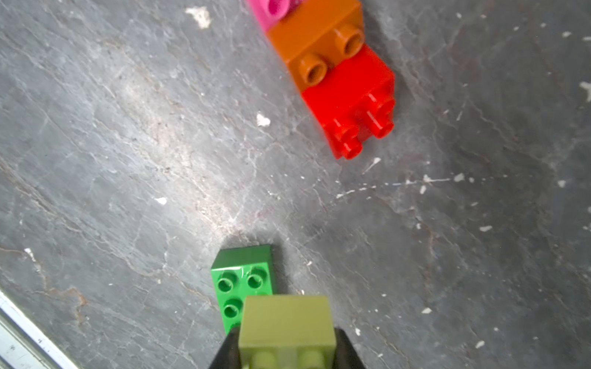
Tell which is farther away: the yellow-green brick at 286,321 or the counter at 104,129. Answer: the counter
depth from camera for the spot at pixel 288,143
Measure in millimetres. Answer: 135 mm
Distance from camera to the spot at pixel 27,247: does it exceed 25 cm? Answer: no
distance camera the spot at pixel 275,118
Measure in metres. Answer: 0.132 m
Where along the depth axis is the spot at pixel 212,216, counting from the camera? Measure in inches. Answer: 5.7 in
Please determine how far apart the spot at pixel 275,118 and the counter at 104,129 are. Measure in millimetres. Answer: 91 mm
